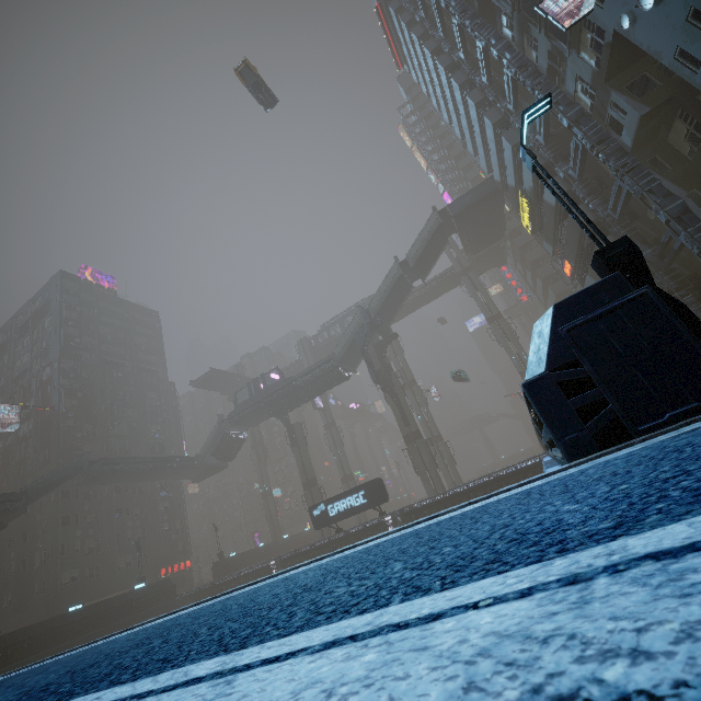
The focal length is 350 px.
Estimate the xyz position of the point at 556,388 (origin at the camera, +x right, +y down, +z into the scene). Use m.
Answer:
(2.84, 0.52, 4.82)

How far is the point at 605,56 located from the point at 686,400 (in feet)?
75.3

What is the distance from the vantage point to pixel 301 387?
44375 mm

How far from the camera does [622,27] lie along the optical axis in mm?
16094

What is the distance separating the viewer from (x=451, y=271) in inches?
2255

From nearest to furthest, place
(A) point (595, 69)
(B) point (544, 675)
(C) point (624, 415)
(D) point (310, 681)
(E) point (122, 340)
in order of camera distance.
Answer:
1. (B) point (544, 675)
2. (D) point (310, 681)
3. (C) point (624, 415)
4. (A) point (595, 69)
5. (E) point (122, 340)

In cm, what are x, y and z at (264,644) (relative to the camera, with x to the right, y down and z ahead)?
(-33, 112, 133)

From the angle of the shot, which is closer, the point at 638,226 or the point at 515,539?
the point at 515,539

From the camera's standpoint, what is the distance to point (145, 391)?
190 ft

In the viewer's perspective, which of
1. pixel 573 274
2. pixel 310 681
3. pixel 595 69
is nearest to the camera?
pixel 310 681

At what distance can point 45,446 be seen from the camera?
4488cm

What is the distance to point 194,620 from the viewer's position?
10.9 ft

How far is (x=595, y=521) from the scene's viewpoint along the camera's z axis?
122 cm

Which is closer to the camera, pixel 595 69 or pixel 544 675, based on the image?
pixel 544 675

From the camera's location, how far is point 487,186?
37.8 metres

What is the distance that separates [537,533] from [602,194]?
2832 cm

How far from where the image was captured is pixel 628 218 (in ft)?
70.6

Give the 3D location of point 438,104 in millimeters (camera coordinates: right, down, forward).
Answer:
(10511, -29312, 41781)

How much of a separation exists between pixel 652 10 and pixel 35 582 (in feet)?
218

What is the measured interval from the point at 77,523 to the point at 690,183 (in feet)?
207

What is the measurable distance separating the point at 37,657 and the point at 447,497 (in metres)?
34.0

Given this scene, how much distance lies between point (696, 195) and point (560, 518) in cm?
2616

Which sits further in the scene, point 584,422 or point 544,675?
point 584,422
